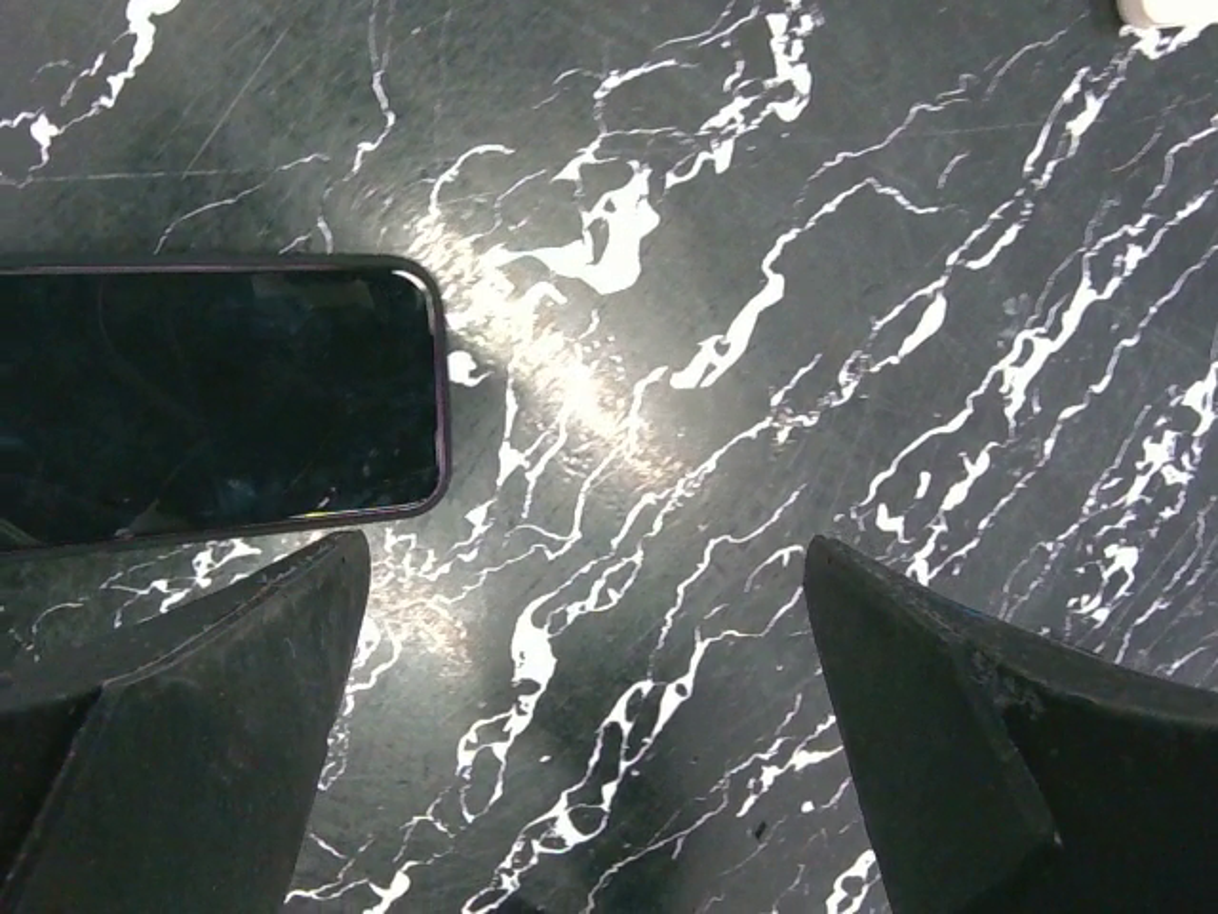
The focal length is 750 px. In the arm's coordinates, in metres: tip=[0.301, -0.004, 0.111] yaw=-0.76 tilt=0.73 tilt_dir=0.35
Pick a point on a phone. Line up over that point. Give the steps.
Phone: at (187, 398)
Where the gripper would land: (477, 456)
Offset right in the image ~ -0.078 m
Offset up in the image ~ 0.022 m
Image right, in the arm's axes = (cos(yaw), sin(yaw)) = (cos(-0.76), sin(-0.76)) = (0.725, -0.689)
Image up, in the arm's axes = (-sin(yaw), cos(yaw)) = (0.689, 0.725)
Move = offset right * image right + offset up * image up = -0.078 * (0.725, -0.689) + 0.022 * (0.689, 0.725) = (-0.041, 0.070) m
New position = tip + move = (0.301, -0.004) + (-0.041, 0.070) = (0.260, 0.066) m
Distance to move = sqrt((-0.041)**2 + 0.070**2) = 0.081 m
Lined up before the move (within 0.02 m)? 0.081 >= 0.02, so no
